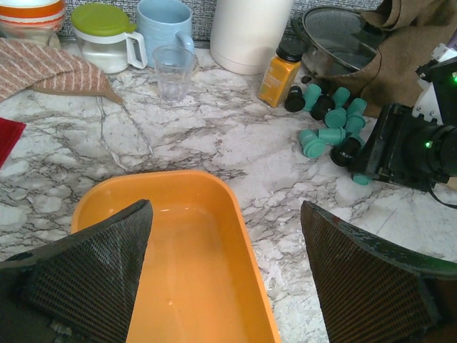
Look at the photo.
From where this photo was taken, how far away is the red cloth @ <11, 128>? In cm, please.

37.0 cm

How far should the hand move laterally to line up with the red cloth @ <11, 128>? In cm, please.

left by 28.4 cm

